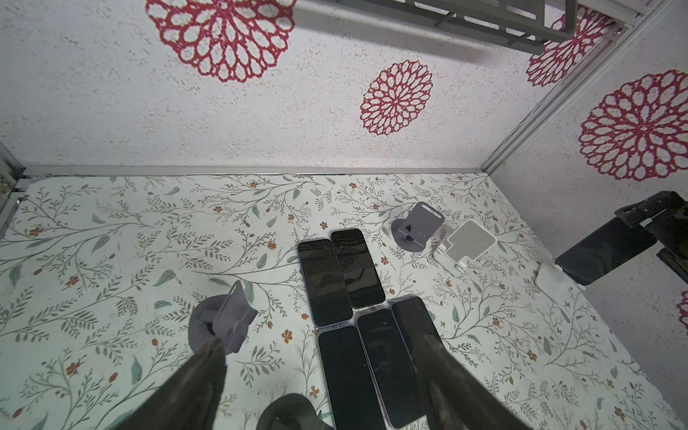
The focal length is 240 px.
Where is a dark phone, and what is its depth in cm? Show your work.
Position in the image: (330, 308)
Edges: (315, 240), (334, 323)
Size in the image = sqrt((334 - 315)^2 + (323 - 240)^2) = 85 px
True size ≈ 14.4 cm
Depth = focal length * true size / size in the image = 240 * 14.4 / 85 = 40.7 cm
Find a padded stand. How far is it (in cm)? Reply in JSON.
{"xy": [223, 315], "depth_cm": 27.8}
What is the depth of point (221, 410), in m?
0.08
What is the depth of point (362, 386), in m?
0.35
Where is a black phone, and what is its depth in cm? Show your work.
Position in the image: (361, 280)
Edges: (347, 230), (369, 305)
Size in the image = sqrt((369 - 347)^2 + (305 - 230)^2) = 78 px
True size ≈ 14.4 cm
Depth = focal length * true size / size in the image = 240 * 14.4 / 78 = 44.3 cm
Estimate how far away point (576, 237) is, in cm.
63.3
